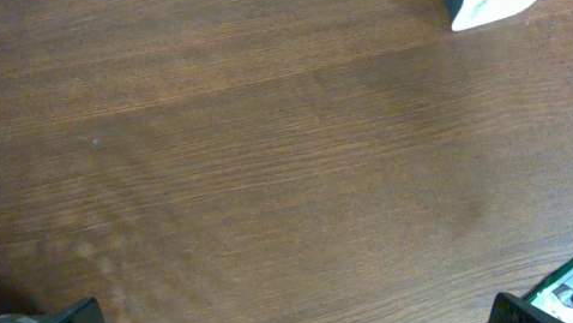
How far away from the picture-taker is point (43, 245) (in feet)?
1.27

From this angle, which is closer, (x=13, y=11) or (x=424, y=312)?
(x=424, y=312)

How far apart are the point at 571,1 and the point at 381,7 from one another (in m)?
0.20

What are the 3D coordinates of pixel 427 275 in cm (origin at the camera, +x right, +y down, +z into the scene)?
(14.1, 11.4, 38.0)

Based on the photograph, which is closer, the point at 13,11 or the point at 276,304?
the point at 276,304

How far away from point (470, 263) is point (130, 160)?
357 mm

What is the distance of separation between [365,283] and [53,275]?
307 millimetres

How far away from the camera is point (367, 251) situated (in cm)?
38.3

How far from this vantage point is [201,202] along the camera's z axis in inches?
15.34

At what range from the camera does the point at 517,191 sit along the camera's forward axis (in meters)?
0.39

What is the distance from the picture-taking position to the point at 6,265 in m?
0.38

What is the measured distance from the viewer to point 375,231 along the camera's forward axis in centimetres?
38.5

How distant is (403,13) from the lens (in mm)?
409

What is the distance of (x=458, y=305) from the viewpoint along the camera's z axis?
1.234 ft

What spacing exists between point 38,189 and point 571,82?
0.56m

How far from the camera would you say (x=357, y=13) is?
409 mm

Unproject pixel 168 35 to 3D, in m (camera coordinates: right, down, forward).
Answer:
(-0.120, -0.128, 0.408)

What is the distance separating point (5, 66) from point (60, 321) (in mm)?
424

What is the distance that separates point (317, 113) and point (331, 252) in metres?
0.14

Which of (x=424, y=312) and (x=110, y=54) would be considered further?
(x=110, y=54)

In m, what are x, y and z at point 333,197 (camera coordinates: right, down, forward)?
(0.048, 0.036, 0.389)
